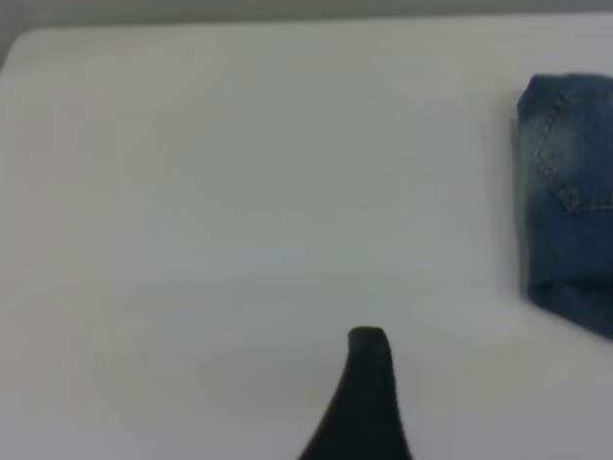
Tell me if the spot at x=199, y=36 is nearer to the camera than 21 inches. No.
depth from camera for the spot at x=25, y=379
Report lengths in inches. Approximately 18.8 inches.
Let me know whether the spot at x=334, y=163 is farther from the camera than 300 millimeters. Yes.
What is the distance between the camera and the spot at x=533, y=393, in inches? It's about 17.3 inches away.
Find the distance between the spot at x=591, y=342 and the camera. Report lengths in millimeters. The camera is 469 millimeters from the spot at x=591, y=342.
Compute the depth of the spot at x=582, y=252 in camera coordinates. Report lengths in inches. 18.8 inches.
